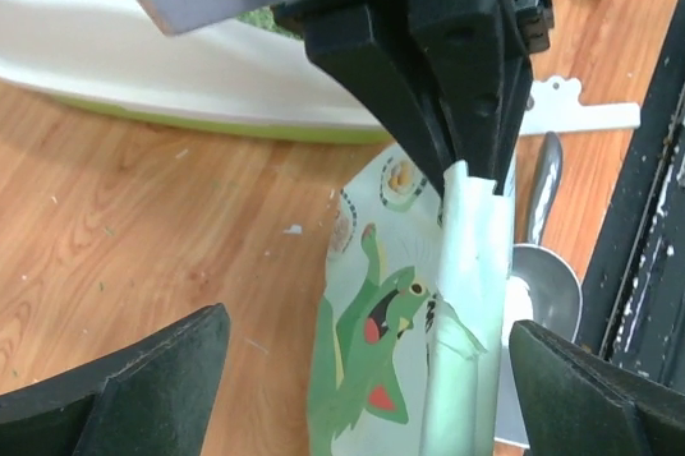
How far apart are the jaw tips and the litter box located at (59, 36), in mm? Digits only. -> 277
would 300mm of forward travel leave the gripper short of the scoop
(yes/no) -> No.
Which way, and how far, should the hand shift sideways to be centered on the scoop, in mm? Digits only. Count right as positive. -> 129
